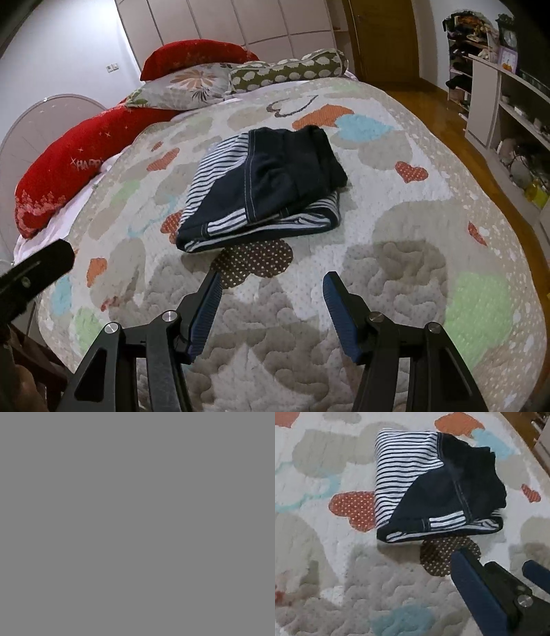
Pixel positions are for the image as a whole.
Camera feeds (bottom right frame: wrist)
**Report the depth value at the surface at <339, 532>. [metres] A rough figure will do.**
0.25 m

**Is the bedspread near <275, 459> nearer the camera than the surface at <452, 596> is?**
no

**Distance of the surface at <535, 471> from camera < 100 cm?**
yes

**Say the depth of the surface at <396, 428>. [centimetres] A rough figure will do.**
40 cm

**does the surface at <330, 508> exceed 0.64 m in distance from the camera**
no

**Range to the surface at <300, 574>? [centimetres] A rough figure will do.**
21 cm

